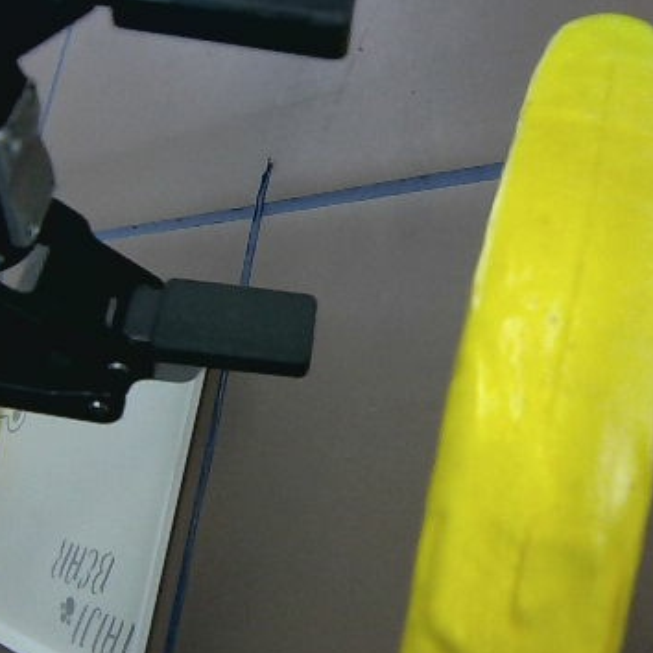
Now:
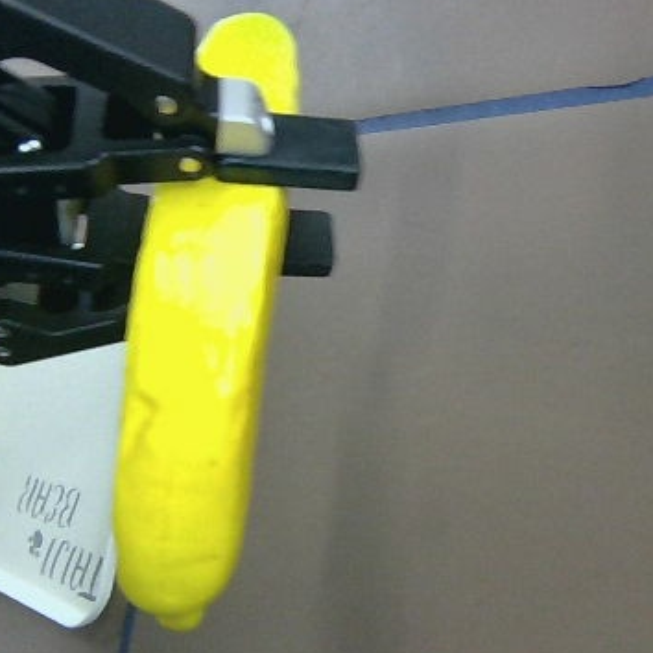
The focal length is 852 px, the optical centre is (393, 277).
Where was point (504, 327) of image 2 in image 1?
hidden
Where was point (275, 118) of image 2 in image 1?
moved
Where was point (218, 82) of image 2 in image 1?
moved
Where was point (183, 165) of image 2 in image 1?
moved
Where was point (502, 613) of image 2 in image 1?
out of view
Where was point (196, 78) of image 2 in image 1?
moved
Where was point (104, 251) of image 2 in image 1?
moved
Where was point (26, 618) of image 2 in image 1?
out of view
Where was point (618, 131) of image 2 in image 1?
out of view
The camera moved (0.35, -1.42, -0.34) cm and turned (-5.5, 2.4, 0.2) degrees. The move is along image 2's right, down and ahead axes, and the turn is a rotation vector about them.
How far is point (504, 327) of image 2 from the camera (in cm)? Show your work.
Same point in image 1: hidden, so can't triangulate
Estimated depth ≈ 42.7 cm
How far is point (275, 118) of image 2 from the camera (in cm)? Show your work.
Same point in image 1: it moved, so can't triangulate
Estimated depth ≈ 24.4 cm
